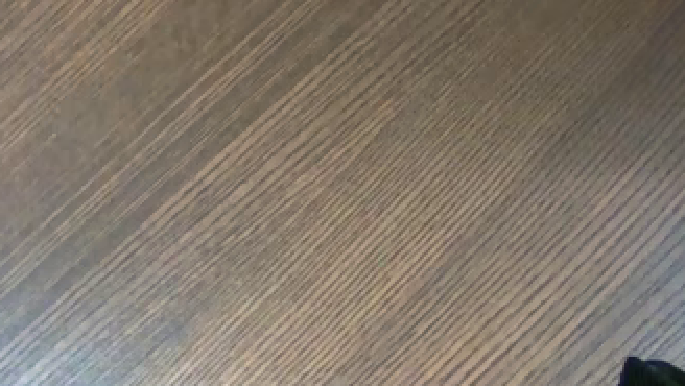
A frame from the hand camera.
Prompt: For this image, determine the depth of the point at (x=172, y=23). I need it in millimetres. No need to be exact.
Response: 266 millimetres.

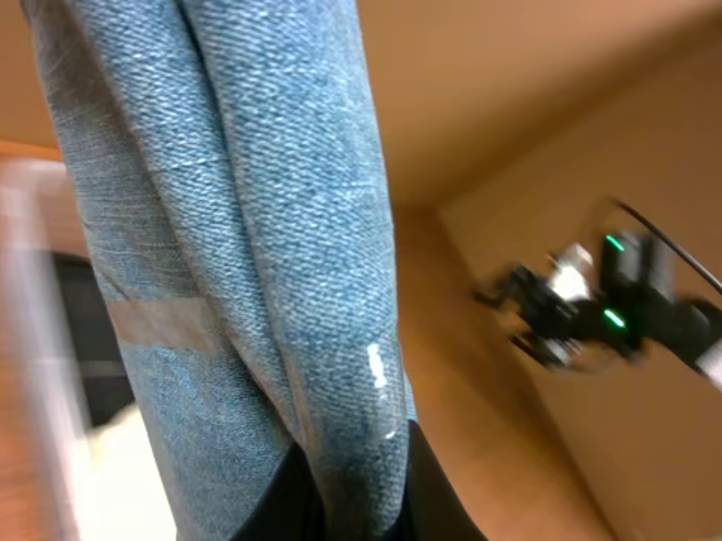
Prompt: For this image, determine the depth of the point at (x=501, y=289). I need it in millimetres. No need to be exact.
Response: 602 millimetres.

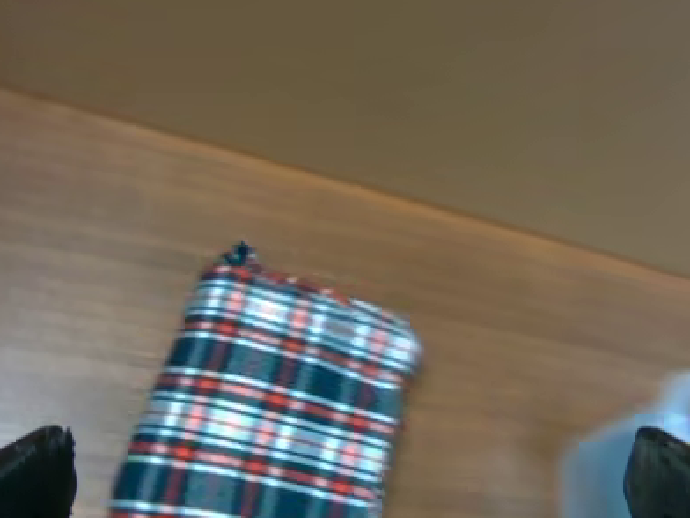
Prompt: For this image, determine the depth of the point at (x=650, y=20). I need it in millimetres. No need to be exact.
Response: 294 millimetres.

